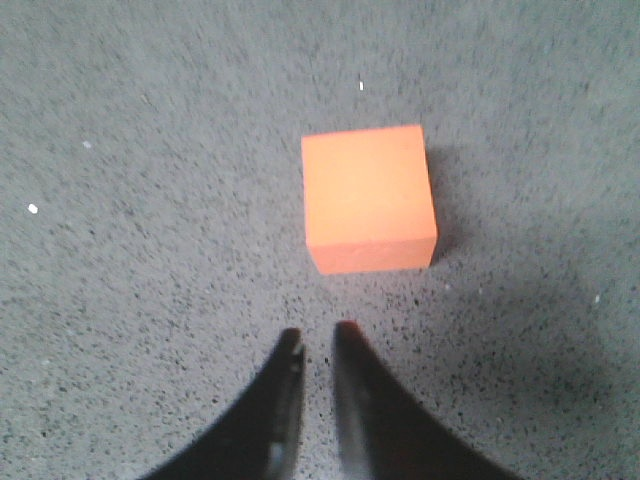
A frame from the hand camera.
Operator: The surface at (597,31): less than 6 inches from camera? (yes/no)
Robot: No
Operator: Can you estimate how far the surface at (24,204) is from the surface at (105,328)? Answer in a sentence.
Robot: Going straight from the surface at (105,328) to the surface at (24,204) covers 4.2 inches.
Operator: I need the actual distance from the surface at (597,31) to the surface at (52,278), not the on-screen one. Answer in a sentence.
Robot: A string stretched from the surface at (597,31) to the surface at (52,278) would measure 14.8 inches.
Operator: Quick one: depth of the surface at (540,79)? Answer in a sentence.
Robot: The z-distance from the camera to the surface at (540,79) is 12.3 inches.
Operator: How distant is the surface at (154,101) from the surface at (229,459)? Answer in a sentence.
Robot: A string stretched from the surface at (229,459) to the surface at (154,101) would measure 12.5 inches.
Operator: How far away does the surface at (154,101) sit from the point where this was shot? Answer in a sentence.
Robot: Seen from the camera, the surface at (154,101) lies at a depth of 13.4 inches.
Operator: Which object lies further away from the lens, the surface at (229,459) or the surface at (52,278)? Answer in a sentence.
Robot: Looking at the surface at (229,459) and the surface at (52,278), the one further back is the surface at (52,278).
